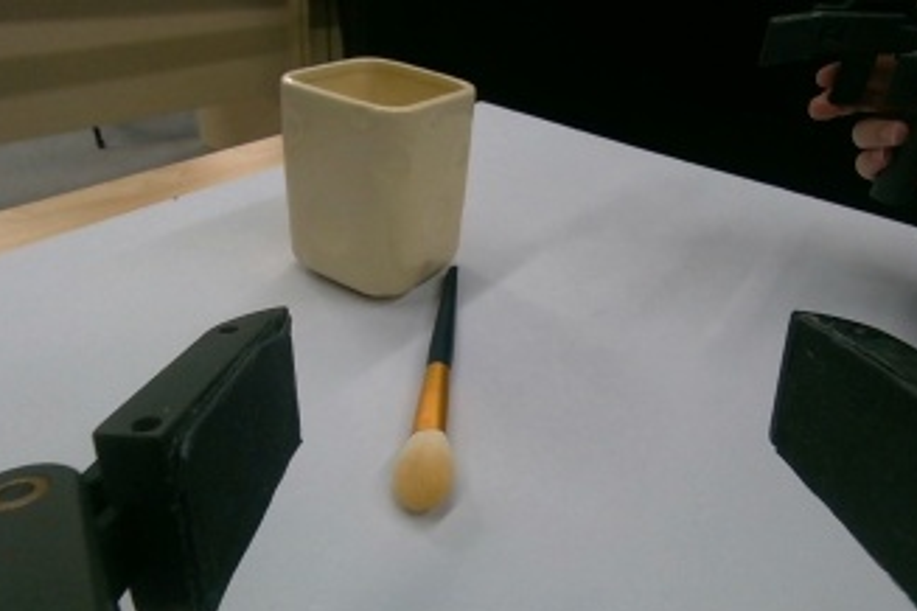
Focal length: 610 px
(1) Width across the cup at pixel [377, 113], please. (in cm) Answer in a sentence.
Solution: The span of the cup at pixel [377, 113] from edge to edge is 9.9 centimetres.
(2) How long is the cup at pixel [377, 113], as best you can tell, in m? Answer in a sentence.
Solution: Lengthwise, the cup at pixel [377, 113] comes in at around 0.141 metres.
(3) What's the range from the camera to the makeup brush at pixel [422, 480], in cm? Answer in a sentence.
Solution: The camera is separated from the makeup brush at pixel [422, 480] by 23.3 centimetres.
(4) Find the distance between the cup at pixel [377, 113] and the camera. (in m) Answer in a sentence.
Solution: In camera coordinates, the cup at pixel [377, 113] has a depth of 0.285 metres.
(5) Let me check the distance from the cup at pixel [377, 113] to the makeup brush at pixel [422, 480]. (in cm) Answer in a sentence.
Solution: Going straight from the cup at pixel [377, 113] to the makeup brush at pixel [422, 480] covers 17.0 centimetres.
